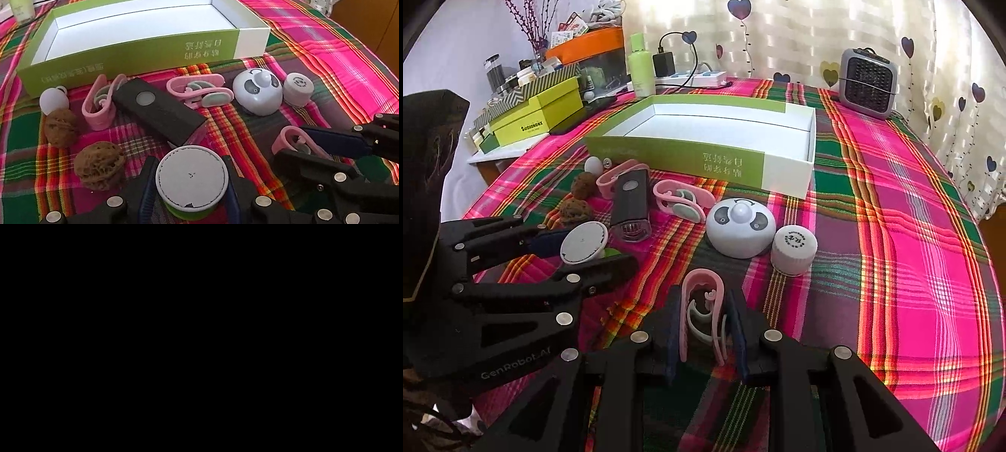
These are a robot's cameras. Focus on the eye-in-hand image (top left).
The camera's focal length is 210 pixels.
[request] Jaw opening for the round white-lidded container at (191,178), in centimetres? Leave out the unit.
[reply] 3
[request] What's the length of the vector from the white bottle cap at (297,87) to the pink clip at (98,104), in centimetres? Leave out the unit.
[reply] 16
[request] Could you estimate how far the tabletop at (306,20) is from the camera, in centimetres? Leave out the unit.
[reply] 29
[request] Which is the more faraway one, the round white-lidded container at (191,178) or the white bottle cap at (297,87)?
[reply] white bottle cap
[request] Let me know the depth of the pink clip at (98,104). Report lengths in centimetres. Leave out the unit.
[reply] 15
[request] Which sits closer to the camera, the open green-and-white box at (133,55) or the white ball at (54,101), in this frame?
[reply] white ball
